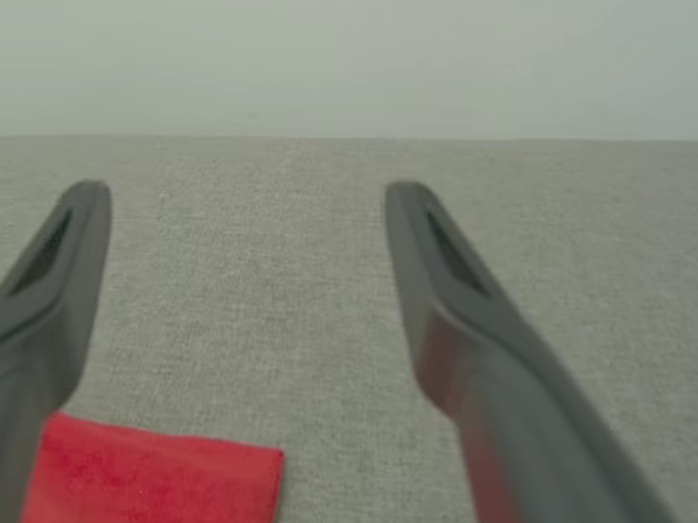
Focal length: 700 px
**Question:** What's the 3D distance the surface at (x=388, y=0) to the surface at (x=128, y=74)? Roughly is fine.
**Answer:** 27 centimetres.

**Question:** What's the 3D distance the surface at (x=282, y=196) to the surface at (x=583, y=103)? Roughly is fine.
**Answer:** 39 centimetres.

**Question:** What's the 3D distance the surface at (x=653, y=260) to the surface at (x=6, y=516)? Roughly is fine.
**Answer:** 35 centimetres.

**Question:** how much behind the surface at (x=508, y=365) is the surface at (x=653, y=260)
Roughly is fine.
**Answer:** 28 centimetres.

**Question:** From the camera, how far is the surface at (x=6, y=516)? Roughly is fine.
**Answer:** 7 centimetres.

**Question:** What's the range from the camera to the surface at (x=583, y=103)? Roughly is fine.
**Answer:** 68 centimetres.

**Question:** is the surface at (x=388, y=0) closer than 100 centimetres to the camera
**Answer:** Yes.

**Question:** what is distance of the surface at (x=128, y=74) to the camera
Roughly is fine.
**Answer:** 68 centimetres.

